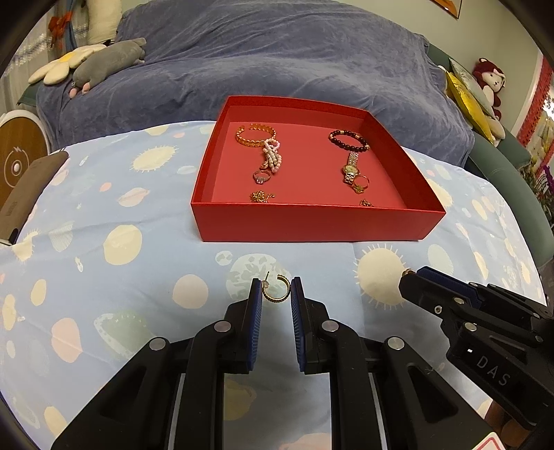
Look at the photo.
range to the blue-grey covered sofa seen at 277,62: 645mm.
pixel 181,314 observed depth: 142mm.
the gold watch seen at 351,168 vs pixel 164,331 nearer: Pixel 164,331.
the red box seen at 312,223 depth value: 172mm.
